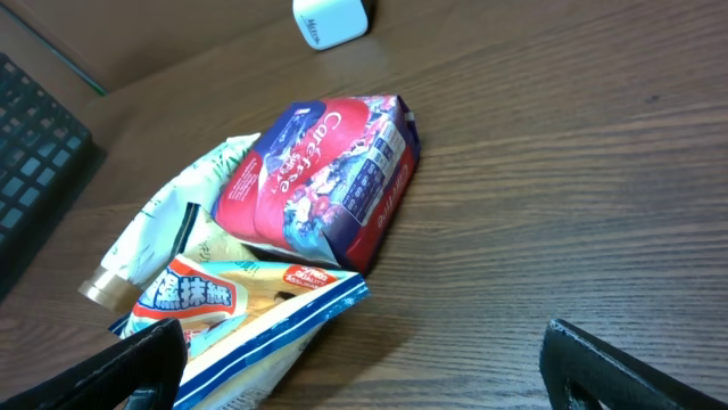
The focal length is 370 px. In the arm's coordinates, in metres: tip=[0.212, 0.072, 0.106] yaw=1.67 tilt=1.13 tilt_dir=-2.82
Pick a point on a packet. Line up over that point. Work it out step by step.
Packet: at (307, 203)
Going straight down, the gripper lands at: (463, 408)
Gap right in the picture ≈ -0.068 m
Gap up in the picture ≈ 0.111 m
Picture right, in the arm's axes = (cos(yaw), sin(yaw)) = (cos(1.67), sin(1.67)) = (-0.099, 0.995)
Picture up, in the arm's axes = (-sin(yaw), cos(yaw)) = (-0.995, -0.099)
Move = gap right * picture right + gap up * picture up = -0.068 * (-0.099, 0.995) + 0.111 * (-0.995, -0.099) = (-0.104, -0.079) m
Goal = tip + move = (0.212, 0.072) + (-0.104, -0.079) = (0.108, -0.007) m
Distance to move = sqrt((-0.104)^2 + (-0.079)^2) = 0.131 m
Lined up before moving (within 0.02 m)? 0.131 >= 0.02, so no
